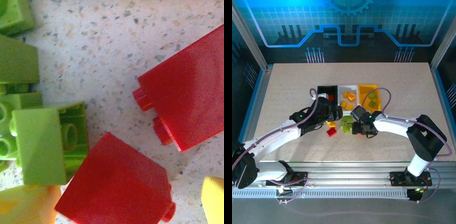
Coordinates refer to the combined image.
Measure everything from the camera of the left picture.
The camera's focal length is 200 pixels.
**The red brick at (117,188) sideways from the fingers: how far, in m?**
Left 0.005 m.

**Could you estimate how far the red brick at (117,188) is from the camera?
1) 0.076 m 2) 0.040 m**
1

